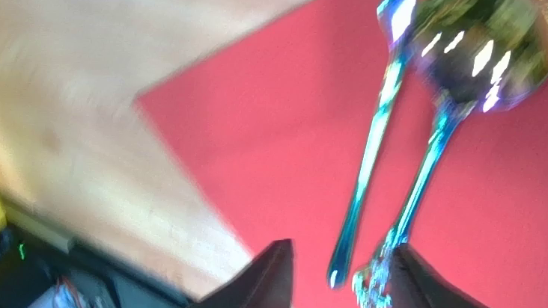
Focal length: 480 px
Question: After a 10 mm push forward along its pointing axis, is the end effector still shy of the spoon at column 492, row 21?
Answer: Yes

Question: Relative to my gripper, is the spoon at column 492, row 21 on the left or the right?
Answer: Going by the photo, right.

